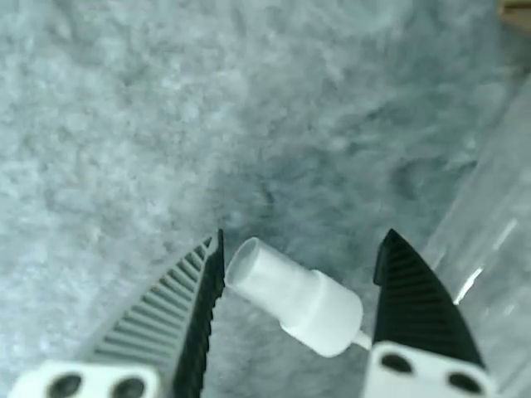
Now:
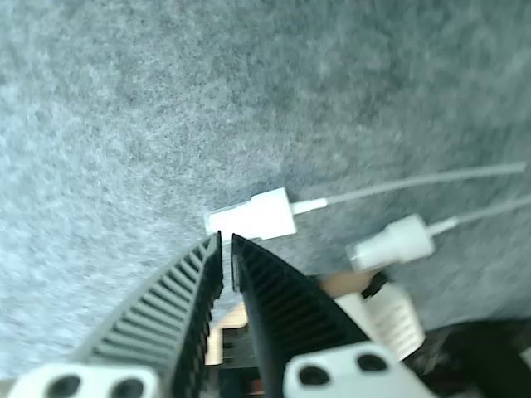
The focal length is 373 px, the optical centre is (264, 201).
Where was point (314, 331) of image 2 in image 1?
on the gripper
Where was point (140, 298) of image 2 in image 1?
on the gripper
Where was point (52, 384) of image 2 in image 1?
on the gripper
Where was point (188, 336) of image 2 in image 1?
on the gripper
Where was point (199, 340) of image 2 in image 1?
on the gripper
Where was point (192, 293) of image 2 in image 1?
on the gripper
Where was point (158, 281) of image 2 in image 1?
on the gripper
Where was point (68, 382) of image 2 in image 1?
on the gripper
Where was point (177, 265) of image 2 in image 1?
on the gripper
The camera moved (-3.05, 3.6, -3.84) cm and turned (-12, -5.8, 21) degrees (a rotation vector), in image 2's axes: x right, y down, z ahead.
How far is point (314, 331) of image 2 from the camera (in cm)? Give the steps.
Match in image 1: it moves with the camera, so can't triangulate
Depth by eye ≈ 8.9 cm
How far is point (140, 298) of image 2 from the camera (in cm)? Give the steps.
Match in image 1: it moves with the camera, so can't triangulate
Depth by eye ≈ 10.0 cm
